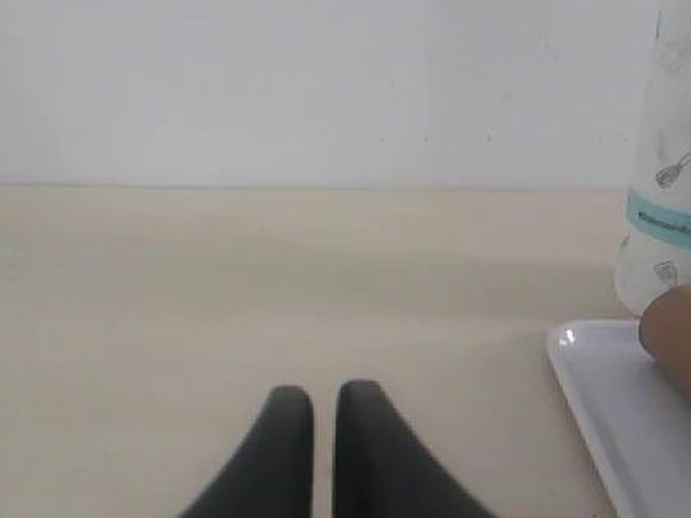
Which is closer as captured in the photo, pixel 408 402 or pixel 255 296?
pixel 408 402

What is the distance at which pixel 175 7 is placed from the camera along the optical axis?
24.65 inches

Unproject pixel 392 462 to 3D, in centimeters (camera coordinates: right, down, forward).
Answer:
(0.5, 2.3, 9.0)

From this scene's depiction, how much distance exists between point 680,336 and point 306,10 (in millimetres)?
363

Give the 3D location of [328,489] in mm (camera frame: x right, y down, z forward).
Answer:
(-2, 33, 115)

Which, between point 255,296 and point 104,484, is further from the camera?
point 255,296

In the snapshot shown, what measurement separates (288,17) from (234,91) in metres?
0.075

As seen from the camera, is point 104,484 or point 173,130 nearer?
point 104,484

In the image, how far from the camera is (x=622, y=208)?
2.216ft

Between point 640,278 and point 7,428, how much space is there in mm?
379

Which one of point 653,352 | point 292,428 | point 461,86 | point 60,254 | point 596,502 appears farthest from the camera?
point 461,86

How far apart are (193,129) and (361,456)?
61.2 cm

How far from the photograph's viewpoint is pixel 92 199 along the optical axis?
26.66 inches

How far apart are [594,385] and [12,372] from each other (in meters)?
0.329

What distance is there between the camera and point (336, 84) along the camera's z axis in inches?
25.88

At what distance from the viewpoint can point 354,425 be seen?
0.100 meters

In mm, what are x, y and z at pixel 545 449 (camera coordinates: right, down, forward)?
(100, 96, 411)

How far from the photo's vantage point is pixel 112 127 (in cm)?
67.6

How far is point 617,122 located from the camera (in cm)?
67.4

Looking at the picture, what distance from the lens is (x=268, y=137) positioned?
68.0 cm

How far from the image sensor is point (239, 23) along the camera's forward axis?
633mm

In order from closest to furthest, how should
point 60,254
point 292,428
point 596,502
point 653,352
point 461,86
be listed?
point 292,428 < point 596,502 < point 653,352 < point 60,254 < point 461,86

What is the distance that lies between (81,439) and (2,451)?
0.124 ft
